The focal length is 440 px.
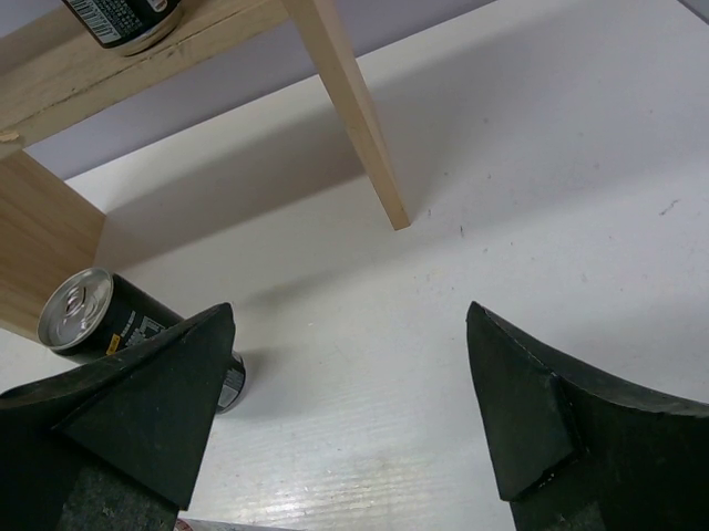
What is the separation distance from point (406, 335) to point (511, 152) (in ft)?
0.64

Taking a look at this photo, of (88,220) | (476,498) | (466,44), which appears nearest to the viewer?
(476,498)

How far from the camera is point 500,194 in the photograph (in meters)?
0.37

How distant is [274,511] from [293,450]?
4.0cm

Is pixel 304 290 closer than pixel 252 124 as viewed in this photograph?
Yes

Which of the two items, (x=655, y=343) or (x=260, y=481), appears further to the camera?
(x=260, y=481)

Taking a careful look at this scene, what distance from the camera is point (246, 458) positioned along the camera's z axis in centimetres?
32.3

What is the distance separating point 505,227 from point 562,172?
7.0 centimetres

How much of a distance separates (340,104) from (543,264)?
18.7 centimetres

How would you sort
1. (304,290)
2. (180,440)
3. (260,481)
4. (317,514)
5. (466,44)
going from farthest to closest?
(466,44)
(304,290)
(260,481)
(317,514)
(180,440)

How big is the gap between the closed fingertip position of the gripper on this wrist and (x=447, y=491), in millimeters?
179

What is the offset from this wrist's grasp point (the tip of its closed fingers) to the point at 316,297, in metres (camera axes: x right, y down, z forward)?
(-0.036, 0.011, 0.233)

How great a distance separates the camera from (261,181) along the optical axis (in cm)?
49.7

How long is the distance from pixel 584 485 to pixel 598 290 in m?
0.27

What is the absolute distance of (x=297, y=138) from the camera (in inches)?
20.41

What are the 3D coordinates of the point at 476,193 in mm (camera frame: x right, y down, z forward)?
(100, -62, 382)

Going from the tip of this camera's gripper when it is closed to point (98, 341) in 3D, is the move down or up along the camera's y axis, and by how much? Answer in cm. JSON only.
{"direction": "down", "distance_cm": 2.6}

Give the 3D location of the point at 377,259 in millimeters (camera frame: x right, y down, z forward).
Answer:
(12, -3, 381)

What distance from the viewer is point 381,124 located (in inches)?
18.89

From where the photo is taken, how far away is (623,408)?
0.06 m

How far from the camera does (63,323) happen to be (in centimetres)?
25.1

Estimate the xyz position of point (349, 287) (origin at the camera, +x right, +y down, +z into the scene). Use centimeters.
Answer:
(-1.2, 2.0, 37.5)

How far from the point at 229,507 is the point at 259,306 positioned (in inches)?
6.38

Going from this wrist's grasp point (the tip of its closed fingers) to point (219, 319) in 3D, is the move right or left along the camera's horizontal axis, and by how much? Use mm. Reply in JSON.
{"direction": "left", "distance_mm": 40}

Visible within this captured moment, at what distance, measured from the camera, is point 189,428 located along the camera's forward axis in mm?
115

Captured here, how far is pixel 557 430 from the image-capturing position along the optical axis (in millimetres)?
77

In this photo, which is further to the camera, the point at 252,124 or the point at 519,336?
the point at 252,124
